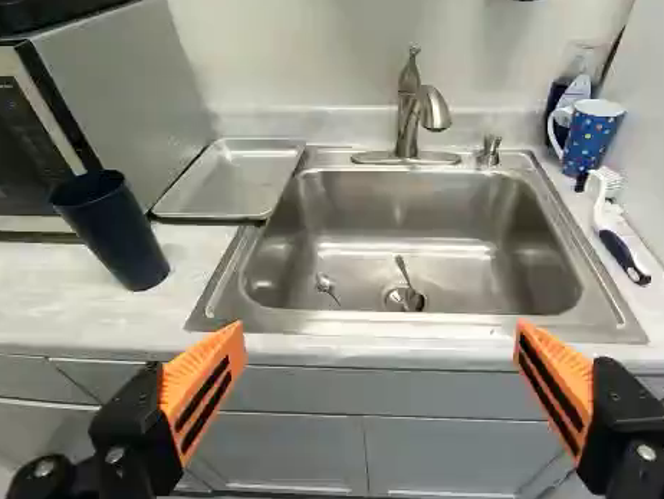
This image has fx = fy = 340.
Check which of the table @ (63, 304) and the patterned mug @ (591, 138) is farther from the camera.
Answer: patterned mug
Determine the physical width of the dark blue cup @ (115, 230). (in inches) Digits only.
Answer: 3.3
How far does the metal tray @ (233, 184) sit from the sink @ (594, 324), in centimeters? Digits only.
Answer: 70.1
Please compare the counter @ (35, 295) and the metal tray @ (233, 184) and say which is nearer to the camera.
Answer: counter
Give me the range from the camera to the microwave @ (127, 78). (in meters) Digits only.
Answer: 0.546
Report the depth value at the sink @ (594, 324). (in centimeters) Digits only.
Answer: 46.1
